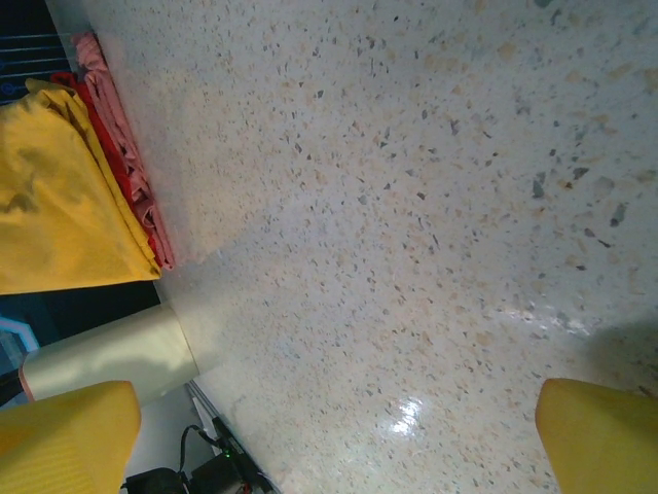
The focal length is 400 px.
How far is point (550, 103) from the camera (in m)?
0.08
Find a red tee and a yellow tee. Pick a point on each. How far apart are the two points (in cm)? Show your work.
Red tee: pixel (122, 176), depth ~ 42.0 cm
Yellow tee: pixel (62, 206), depth ~ 42.0 cm
Difference across the image ~ 7.2 cm
Depth difference = 42.0 - 42.0 = 0.0 cm
Straight-line distance = sqrt(difference across the image**2 + depth difference**2) = sqrt(7.2**2 + 0.0**2) = 7.2 cm
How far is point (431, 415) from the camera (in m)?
0.15
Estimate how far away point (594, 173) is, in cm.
7.7
